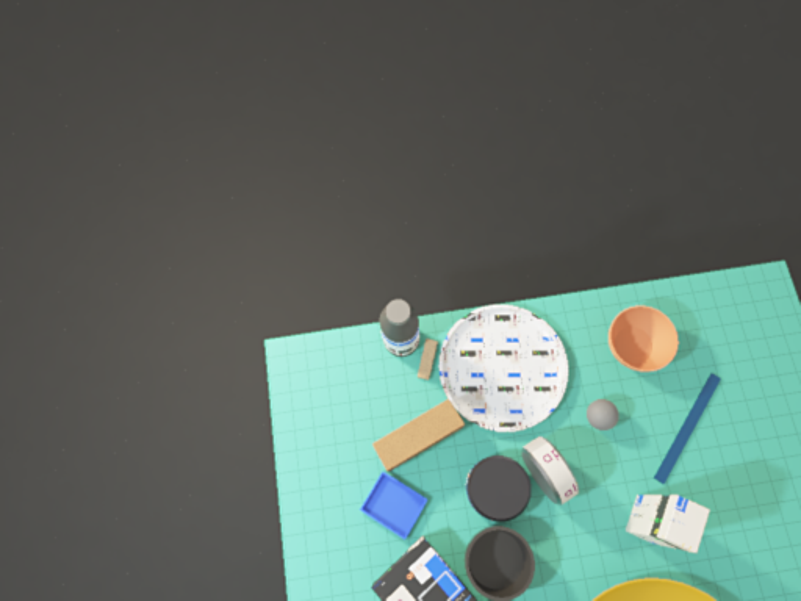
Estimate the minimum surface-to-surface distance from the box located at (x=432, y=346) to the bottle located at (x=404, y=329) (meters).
roughly 0.01 m
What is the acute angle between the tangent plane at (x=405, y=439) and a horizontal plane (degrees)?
roughly 0 deg
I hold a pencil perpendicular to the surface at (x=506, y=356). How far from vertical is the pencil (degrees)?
roughly 0 deg
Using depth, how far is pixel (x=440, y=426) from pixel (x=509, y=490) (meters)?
roughly 0.12 m
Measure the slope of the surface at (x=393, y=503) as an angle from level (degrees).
roughly 0 deg
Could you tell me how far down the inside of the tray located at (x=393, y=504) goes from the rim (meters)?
roughly 0.01 m
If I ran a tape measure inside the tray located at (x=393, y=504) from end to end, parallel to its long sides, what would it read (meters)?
roughly 0.07 m
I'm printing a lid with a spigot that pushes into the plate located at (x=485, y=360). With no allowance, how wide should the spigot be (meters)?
roughly 0.17 m
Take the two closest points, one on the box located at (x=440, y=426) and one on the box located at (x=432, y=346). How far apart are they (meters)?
roughly 0.04 m
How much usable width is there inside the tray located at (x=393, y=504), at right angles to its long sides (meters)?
roughly 0.05 m
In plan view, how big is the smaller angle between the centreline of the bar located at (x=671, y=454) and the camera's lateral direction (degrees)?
roughly 56 deg
